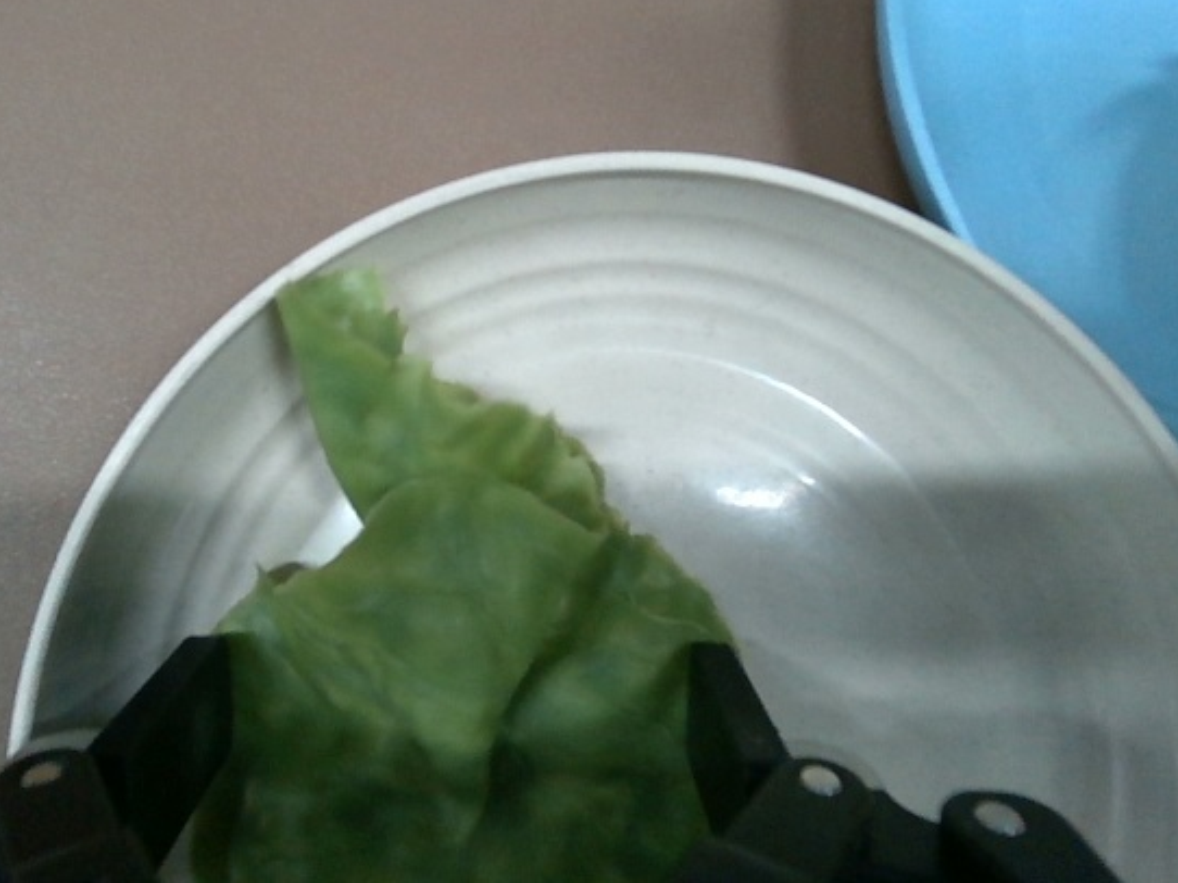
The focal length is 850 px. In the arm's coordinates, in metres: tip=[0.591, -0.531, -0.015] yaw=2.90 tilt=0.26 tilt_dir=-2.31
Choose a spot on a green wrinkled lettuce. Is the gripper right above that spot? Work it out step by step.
Green wrinkled lettuce: at (461, 692)
Spot straight below the gripper: (462, 689)
Gap right in the image ~ -0.002 m
Gap up in the image ~ 0.009 m
Image right, in the arm's axes = (cos(yaw), sin(yaw)) = (cos(2.90), sin(2.90)) = (-0.971, 0.239)
Image up, in the arm's axes = (-sin(yaw), cos(yaw)) = (-0.239, -0.971)
Move = gap right * image right + gap up * image up = -0.002 * (-0.971, 0.239) + 0.009 * (-0.239, -0.971) = (0.000, -0.009) m
Target = tip + move = (0.591, -0.531) + (0.000, -0.009) = (0.591, -0.540) m
Distance to move = sqrt(0.000**2 + (-0.009)**2) = 0.009 m
Lined up (within 0.02 m)? 0.009 < 0.02, so yes
